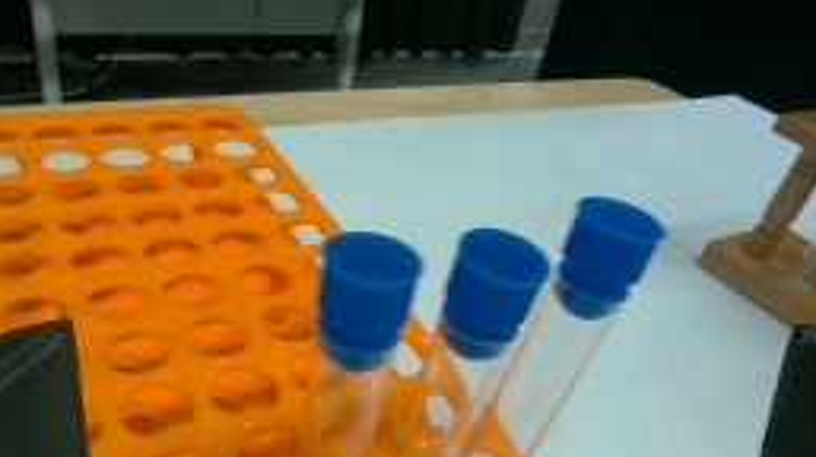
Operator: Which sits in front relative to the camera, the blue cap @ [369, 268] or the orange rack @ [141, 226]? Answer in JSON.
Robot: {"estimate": "blue cap"}
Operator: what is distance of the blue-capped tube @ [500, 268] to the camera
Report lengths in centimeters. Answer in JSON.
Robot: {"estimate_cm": 11.7}
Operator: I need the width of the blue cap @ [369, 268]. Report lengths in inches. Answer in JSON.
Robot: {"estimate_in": 0.5}
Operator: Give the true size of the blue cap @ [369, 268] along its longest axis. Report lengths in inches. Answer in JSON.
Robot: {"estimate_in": 0.9}
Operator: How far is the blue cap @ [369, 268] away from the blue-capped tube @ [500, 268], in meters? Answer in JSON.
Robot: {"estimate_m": 0.023}
